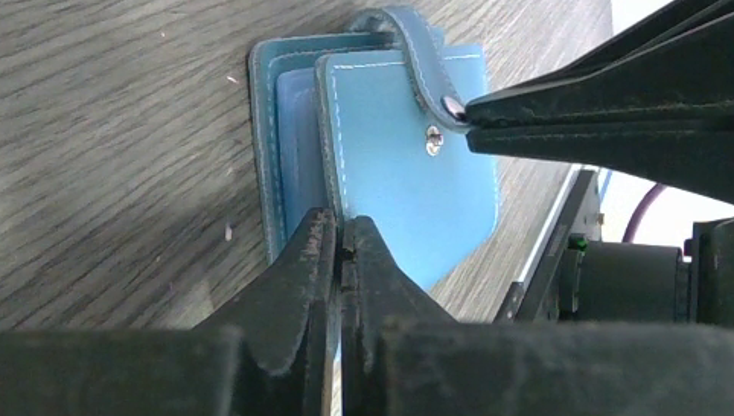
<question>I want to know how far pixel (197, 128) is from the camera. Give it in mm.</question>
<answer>133mm</answer>
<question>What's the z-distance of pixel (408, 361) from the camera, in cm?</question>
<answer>3.5cm</answer>
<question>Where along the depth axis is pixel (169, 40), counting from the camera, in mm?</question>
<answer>124mm</answer>
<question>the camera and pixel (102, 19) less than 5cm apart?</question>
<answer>nope</answer>
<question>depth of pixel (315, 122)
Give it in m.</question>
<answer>0.146m</answer>
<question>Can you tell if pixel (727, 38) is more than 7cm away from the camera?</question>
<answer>yep</answer>
